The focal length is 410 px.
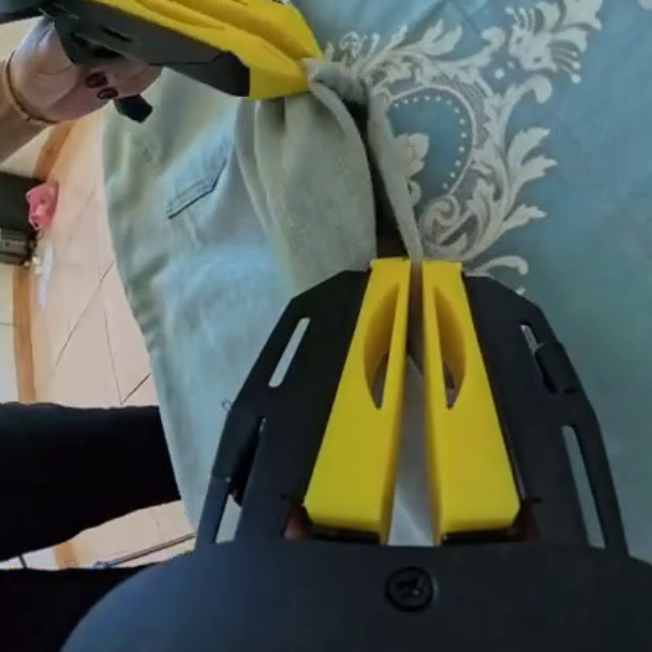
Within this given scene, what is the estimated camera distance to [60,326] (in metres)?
1.833

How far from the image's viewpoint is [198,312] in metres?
0.241

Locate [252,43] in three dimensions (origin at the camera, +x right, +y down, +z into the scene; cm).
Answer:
(-3.4, -10.9, 13.8)

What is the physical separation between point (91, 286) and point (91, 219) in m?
0.298

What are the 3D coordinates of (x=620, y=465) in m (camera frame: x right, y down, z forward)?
(0.099, 0.053, 0.115)

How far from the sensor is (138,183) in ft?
0.944

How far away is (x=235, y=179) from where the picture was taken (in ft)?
0.725

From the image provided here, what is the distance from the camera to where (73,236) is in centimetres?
174.9

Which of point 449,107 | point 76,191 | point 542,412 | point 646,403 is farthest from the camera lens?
point 76,191

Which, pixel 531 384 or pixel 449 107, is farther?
pixel 449 107

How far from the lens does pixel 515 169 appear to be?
0.456ft

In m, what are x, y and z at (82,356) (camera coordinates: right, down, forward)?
(-1.029, 0.150, 1.603)

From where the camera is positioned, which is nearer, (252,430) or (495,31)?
(252,430)

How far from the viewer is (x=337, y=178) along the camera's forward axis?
15.3cm

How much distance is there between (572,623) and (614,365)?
0.349 ft

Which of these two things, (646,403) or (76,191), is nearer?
(646,403)

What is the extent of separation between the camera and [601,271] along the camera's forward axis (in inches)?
4.70

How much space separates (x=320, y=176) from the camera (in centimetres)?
15.7

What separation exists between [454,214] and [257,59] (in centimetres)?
10.1

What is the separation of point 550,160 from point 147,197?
26.6cm

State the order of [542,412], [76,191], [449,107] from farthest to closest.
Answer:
[76,191]
[449,107]
[542,412]

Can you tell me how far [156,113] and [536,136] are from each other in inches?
10.69

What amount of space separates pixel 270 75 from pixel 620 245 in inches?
5.80
